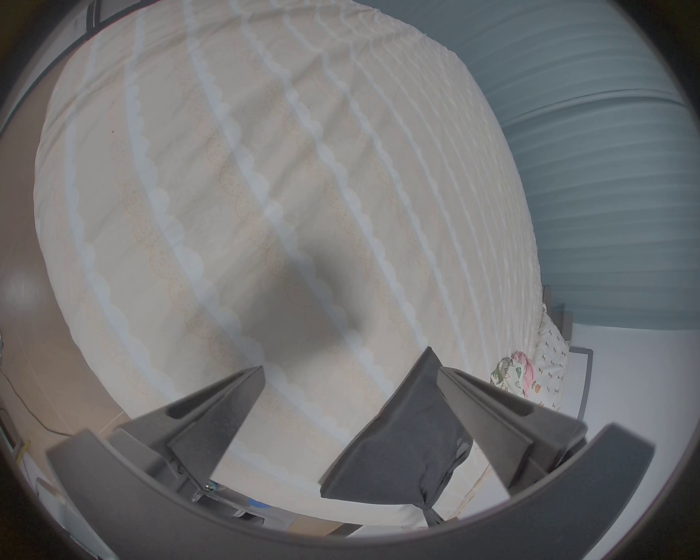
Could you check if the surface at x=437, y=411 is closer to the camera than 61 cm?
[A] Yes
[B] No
A
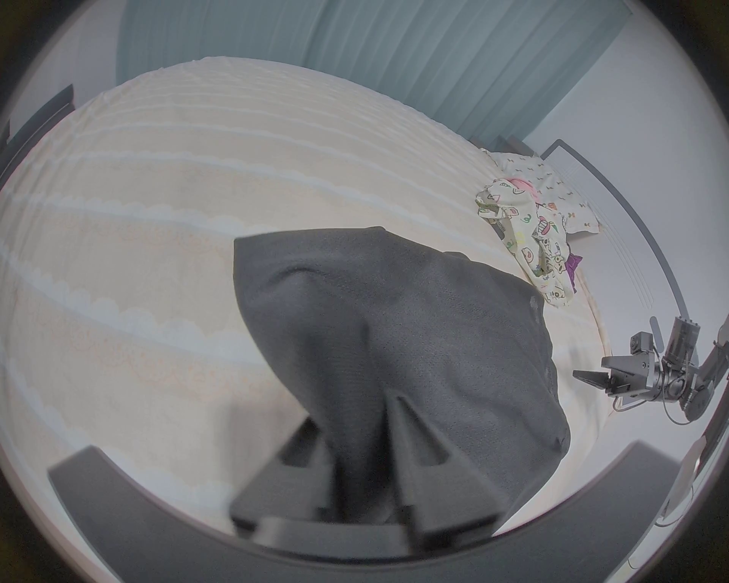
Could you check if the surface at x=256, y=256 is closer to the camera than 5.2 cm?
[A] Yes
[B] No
B
